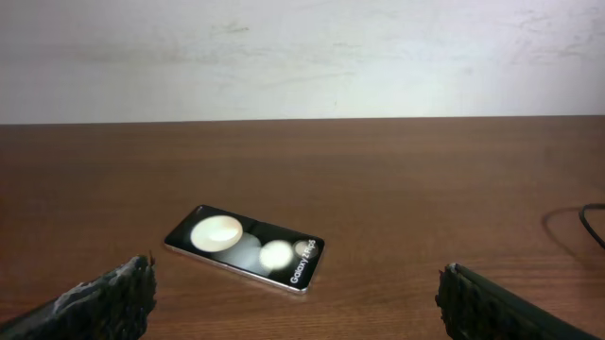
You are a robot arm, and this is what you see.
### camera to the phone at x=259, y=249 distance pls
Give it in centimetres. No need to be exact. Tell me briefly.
I'd say 32 cm.

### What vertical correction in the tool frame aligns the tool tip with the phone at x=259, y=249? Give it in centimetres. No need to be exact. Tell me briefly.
The gripper should go 14 cm down.

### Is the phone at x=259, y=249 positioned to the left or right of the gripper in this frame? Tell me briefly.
Left, that's it.

